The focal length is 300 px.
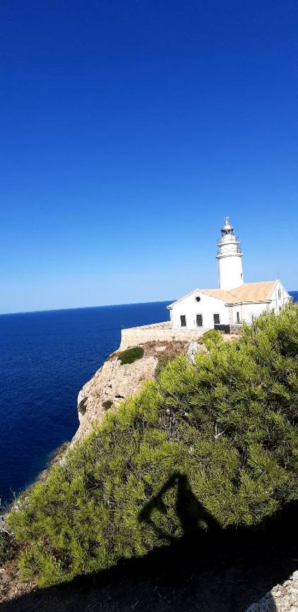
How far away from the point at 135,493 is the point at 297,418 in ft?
19.6

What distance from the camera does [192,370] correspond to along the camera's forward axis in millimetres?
11727

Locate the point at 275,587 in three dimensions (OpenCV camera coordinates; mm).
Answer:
(2926, 6501, 7023)

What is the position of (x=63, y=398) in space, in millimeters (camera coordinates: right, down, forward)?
(-14078, 15110, 49938)

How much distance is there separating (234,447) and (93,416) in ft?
80.2

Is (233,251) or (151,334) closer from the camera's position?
(151,334)

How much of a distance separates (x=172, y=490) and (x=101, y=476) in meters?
2.84

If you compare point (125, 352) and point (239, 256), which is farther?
point (239, 256)

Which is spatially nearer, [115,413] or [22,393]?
[115,413]

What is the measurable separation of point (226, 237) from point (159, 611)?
143 feet

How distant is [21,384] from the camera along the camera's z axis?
194 feet

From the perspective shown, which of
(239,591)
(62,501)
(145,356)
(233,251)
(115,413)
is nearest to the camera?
(239,591)

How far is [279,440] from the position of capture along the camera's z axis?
9578mm

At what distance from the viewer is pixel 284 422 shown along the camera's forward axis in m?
9.62

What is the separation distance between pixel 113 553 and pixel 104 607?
1744 mm

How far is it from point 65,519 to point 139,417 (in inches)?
170

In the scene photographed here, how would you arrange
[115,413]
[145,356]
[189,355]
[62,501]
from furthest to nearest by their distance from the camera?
[145,356]
[189,355]
[115,413]
[62,501]

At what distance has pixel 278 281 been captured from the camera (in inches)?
1628

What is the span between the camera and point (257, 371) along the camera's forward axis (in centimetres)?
1047

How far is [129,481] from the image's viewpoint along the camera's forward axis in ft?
35.3

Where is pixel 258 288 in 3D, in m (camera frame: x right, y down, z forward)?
(14.70, -2.30, 40.72)

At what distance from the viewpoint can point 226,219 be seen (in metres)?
48.1

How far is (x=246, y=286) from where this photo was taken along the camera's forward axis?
4347cm
